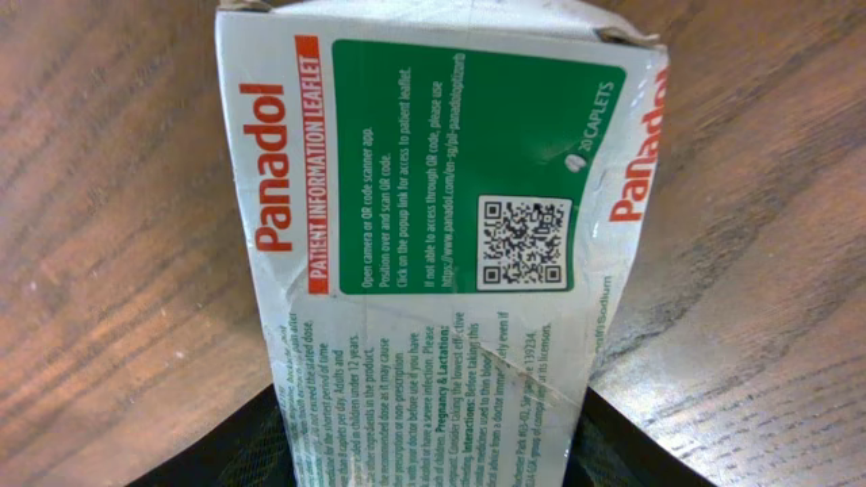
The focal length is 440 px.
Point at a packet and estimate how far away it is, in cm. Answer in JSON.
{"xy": [443, 126], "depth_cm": 5.6}
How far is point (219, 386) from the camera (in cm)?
10.7
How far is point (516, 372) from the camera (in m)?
0.066
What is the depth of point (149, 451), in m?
0.117
